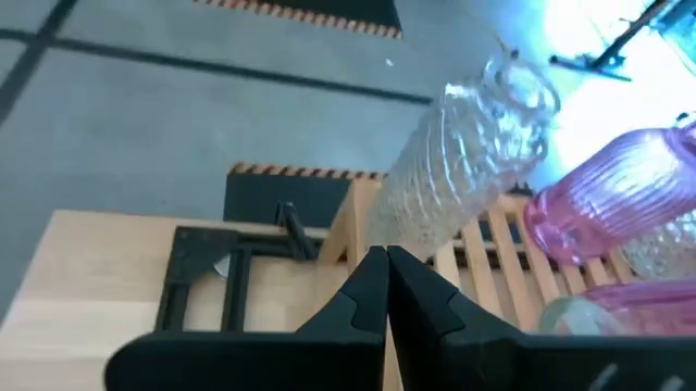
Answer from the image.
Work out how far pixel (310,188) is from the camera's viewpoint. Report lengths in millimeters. About 1457 millimeters from the camera.
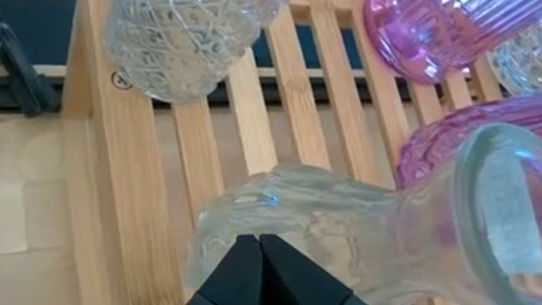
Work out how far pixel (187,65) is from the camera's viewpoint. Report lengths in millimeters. About 163 millimeters from the camera.
